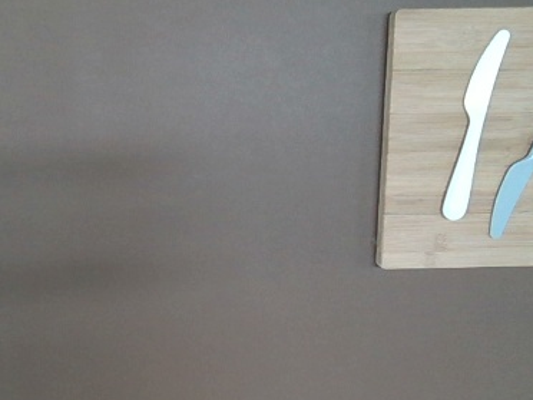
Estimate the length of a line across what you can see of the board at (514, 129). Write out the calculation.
Physical size ≈ 23.8 cm
Opposite edges: (514, 9), (514, 265)
Apparent size = 265 - 9 = 256 px
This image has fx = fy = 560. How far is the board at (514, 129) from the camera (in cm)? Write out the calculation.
Depth = focal length × physical size / apparent size = 560 × 23.8 / 256 = 52.1 cm
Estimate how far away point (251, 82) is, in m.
0.510
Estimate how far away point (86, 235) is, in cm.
53.9
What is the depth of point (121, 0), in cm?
49.1
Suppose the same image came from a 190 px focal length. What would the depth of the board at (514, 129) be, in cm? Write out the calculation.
Depth = focal length × physical size / apparent size = 190 × 23.8 / 256 = 17.7 cm
